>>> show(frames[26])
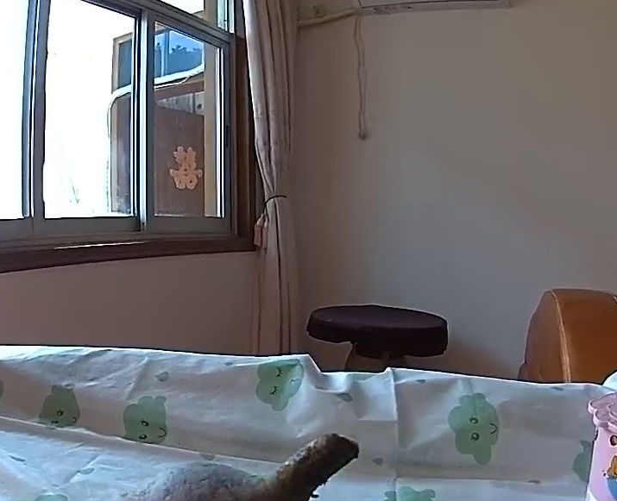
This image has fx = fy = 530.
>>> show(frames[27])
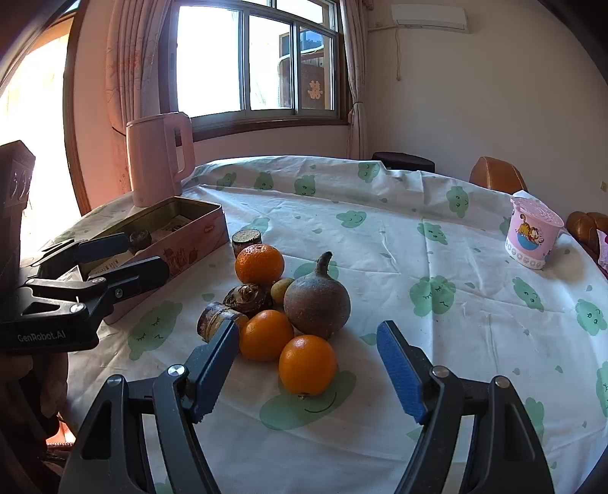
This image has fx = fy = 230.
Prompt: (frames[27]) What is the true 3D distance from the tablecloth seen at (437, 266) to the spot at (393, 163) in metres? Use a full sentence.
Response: Going straight from the tablecloth seen at (437, 266) to the spot at (393, 163) covers 1.87 m.

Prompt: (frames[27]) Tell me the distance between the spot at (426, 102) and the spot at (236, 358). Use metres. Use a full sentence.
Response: The direct distance between the spot at (426, 102) and the spot at (236, 358) works out to 2.60 m.

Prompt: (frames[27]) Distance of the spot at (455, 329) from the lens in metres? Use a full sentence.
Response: The distance between the lens and the spot at (455, 329) is 0.17 m.

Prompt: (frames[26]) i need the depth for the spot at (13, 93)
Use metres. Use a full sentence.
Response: From the look of it, the spot at (13, 93) is 1.46 m from the camera.

